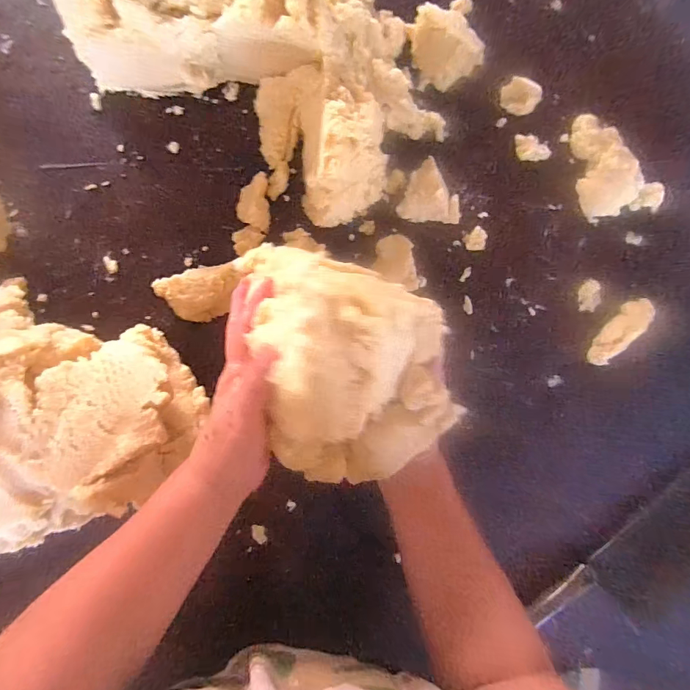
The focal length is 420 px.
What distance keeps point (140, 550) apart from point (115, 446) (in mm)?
102

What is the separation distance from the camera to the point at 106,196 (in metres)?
0.455

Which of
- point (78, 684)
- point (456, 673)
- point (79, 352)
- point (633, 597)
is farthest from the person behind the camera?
point (633, 597)

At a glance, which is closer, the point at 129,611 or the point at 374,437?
the point at 129,611

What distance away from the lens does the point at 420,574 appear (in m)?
0.401

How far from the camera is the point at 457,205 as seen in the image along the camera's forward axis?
18.89 inches

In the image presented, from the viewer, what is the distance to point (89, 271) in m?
0.455

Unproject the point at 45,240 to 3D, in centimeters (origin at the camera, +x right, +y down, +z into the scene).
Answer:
(-35.3, -12.4, 44.4)

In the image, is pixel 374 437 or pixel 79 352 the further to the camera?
pixel 79 352

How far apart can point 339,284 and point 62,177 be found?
0.403 metres

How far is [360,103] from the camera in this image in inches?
14.81

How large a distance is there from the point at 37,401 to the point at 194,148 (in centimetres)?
32.3

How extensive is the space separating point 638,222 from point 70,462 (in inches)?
24.93

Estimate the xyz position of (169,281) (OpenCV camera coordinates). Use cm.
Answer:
(-19.7, -7.2, 43.7)

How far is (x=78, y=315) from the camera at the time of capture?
45.4 centimetres

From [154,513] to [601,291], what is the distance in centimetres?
50.0

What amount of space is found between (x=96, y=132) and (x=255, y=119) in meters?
0.194

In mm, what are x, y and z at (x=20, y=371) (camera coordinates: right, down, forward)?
(-301, 24, 352)

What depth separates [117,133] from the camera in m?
0.453

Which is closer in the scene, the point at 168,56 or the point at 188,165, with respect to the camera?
the point at 168,56

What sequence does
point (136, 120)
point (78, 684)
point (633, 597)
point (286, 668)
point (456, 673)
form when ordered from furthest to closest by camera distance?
point (633, 597) → point (136, 120) → point (456, 673) → point (286, 668) → point (78, 684)

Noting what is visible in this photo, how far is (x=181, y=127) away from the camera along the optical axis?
0.459m

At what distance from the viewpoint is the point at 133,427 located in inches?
13.89
